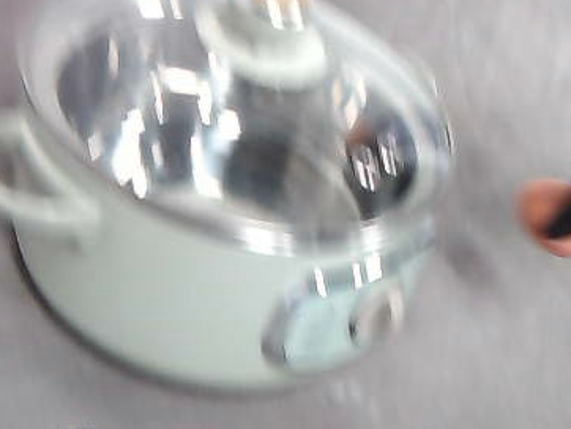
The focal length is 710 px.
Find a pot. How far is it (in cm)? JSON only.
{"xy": [213, 231], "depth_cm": 31.8}
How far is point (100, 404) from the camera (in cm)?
40.0
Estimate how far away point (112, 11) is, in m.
0.406
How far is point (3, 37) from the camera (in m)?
0.581
